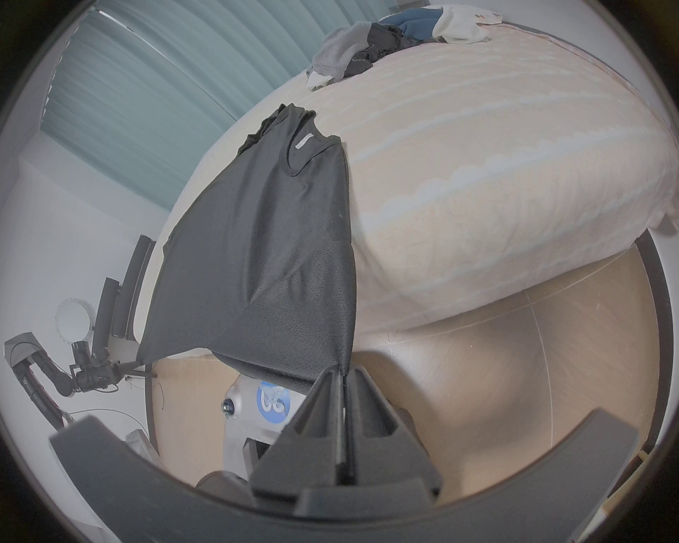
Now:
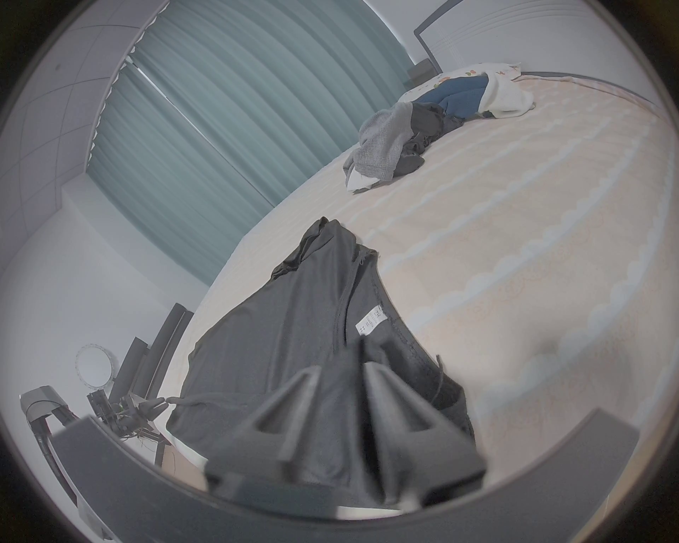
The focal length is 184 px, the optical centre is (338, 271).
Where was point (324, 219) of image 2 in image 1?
[282, 105]
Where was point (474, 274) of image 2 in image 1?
[370, 113]
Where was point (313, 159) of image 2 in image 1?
[282, 71]
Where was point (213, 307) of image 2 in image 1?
[182, 211]
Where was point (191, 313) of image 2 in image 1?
[157, 242]
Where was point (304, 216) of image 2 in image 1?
[268, 115]
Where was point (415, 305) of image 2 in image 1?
[332, 132]
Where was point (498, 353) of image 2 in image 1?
[371, 137]
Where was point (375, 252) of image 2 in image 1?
[315, 116]
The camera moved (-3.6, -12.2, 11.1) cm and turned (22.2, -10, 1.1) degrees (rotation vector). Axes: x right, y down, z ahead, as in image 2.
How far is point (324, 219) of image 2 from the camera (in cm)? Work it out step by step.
Same point in image 1: (282, 105)
Lens distortion: too large to triangulate
Depth: about 37.1 cm
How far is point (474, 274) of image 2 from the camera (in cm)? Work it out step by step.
Same point in image 1: (370, 113)
Lens distortion: too large to triangulate
Depth: about 13.1 cm
